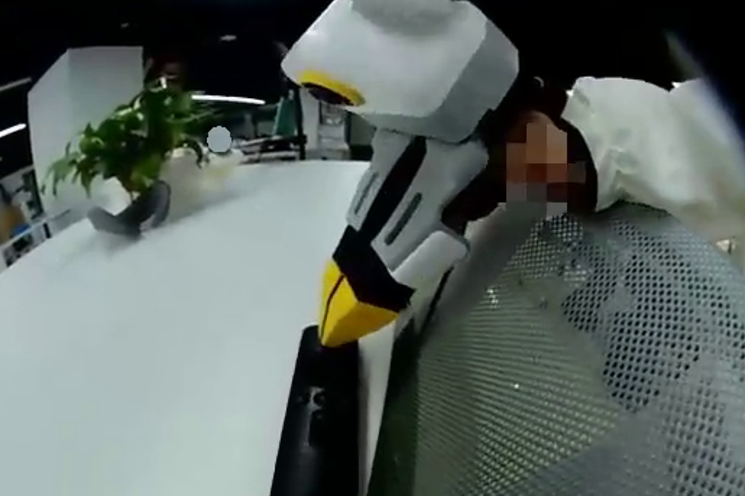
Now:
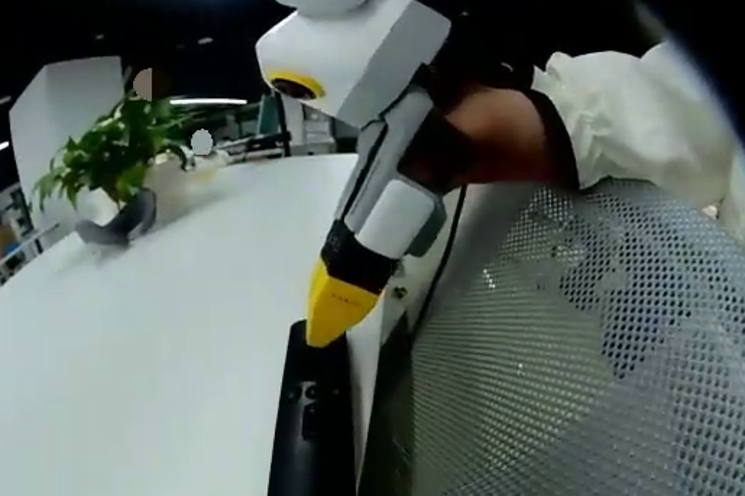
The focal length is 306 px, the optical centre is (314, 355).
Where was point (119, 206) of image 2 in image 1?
[132, 196]
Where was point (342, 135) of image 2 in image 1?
[356, 142]
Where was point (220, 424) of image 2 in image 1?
[226, 423]
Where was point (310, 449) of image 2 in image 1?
[315, 455]
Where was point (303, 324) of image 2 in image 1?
[314, 330]
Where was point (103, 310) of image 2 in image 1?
[111, 300]
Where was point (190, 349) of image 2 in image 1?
[198, 346]
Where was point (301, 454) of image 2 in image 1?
[306, 460]
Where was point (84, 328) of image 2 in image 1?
[91, 317]
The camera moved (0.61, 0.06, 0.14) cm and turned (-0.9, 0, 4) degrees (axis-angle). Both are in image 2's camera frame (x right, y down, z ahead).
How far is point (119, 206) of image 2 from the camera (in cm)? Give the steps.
In image 1: (132, 196)
Lens distortion: too large to triangulate
Estimated depth ≈ 47.8 cm
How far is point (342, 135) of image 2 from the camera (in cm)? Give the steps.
In image 1: (356, 142)
Lens distortion: too large to triangulate
Estimated depth ≈ 456.0 cm
